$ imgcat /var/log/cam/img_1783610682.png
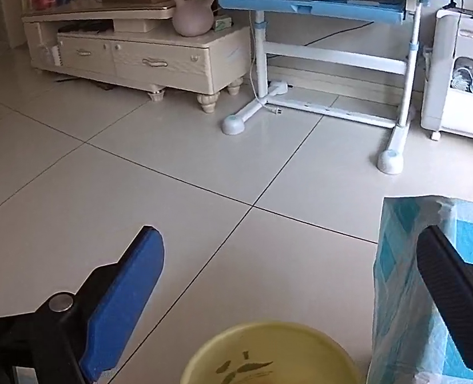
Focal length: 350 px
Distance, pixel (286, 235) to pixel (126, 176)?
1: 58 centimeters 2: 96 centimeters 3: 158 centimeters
1
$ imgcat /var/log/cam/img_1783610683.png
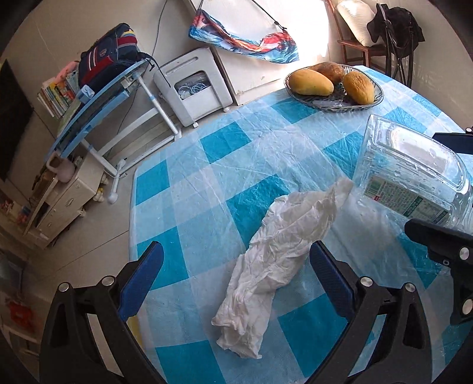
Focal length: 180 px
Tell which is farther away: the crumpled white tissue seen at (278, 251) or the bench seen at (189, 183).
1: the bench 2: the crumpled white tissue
1
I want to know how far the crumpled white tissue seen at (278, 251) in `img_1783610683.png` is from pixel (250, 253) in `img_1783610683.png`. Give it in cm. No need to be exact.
2 centimeters
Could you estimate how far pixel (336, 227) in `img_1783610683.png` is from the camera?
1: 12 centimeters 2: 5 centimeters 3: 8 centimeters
1
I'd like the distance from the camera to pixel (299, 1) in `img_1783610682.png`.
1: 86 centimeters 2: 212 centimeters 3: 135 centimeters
1
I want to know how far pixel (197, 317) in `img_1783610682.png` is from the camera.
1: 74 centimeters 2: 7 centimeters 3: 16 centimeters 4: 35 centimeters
1
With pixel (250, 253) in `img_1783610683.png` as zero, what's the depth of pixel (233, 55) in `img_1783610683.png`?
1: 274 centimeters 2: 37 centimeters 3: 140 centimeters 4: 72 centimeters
4
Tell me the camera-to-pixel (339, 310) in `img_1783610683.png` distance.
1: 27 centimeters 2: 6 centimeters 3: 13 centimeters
2
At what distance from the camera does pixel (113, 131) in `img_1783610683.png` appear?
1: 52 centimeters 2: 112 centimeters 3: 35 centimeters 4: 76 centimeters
2
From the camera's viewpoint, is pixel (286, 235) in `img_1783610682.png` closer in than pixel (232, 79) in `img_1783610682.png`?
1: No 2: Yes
2
